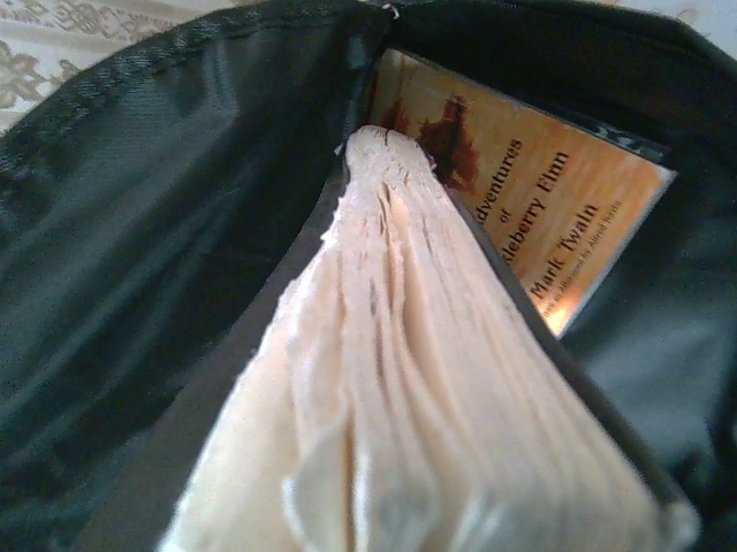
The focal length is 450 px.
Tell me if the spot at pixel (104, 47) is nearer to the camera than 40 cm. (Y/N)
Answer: N.
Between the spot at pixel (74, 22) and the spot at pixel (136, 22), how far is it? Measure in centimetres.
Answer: Around 6.4 cm.
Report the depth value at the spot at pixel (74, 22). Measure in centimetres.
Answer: Around 49.5 cm.
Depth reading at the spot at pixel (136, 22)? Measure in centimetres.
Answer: Around 52.7 cm.
